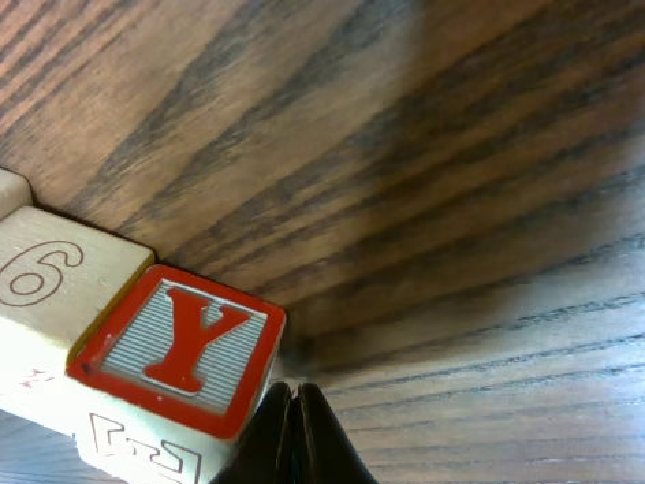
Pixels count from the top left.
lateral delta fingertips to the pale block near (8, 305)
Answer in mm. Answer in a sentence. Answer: The left/right gap between the gripper fingers and the pale block near (8, 305) measures 48 mm left.
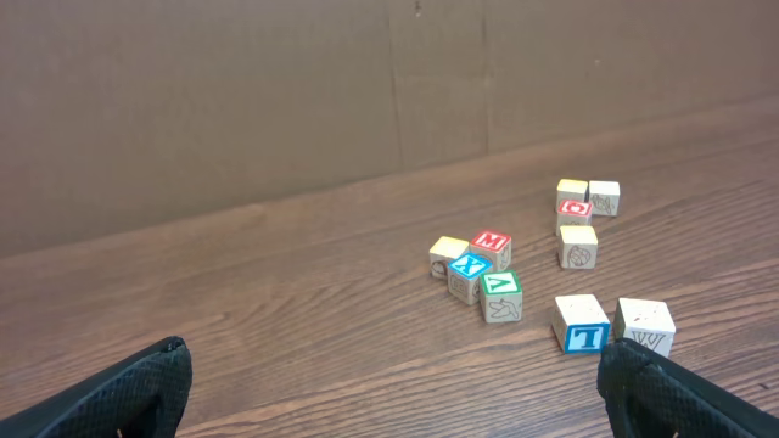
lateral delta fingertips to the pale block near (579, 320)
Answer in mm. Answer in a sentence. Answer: The left/right gap between the gripper fingers and the pale block near (579, 320) measures 136 mm right.
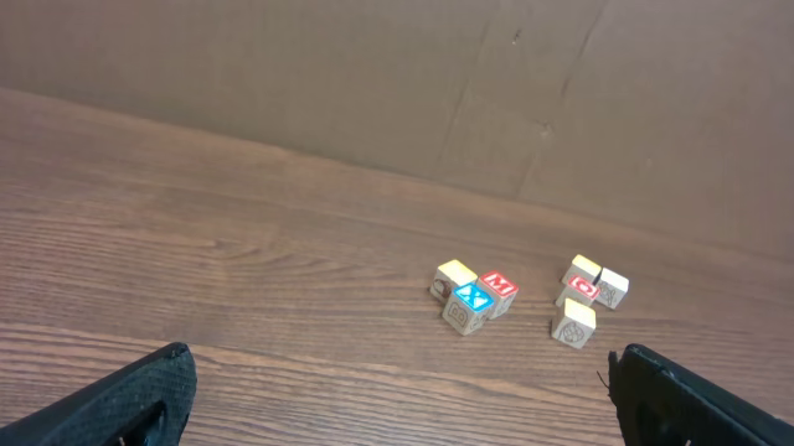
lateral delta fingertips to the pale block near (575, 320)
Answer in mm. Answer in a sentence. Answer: The left/right gap between the gripper fingers and the pale block near (575, 320) measures 164 mm right.
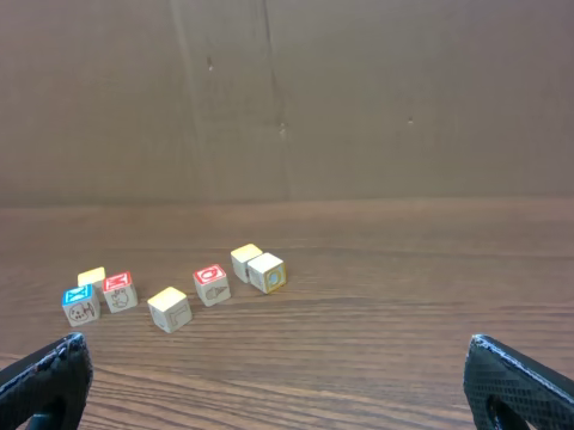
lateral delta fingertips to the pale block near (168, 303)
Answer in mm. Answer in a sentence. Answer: The left/right gap between the gripper fingers and the pale block near (168, 303) measures 110 mm left.
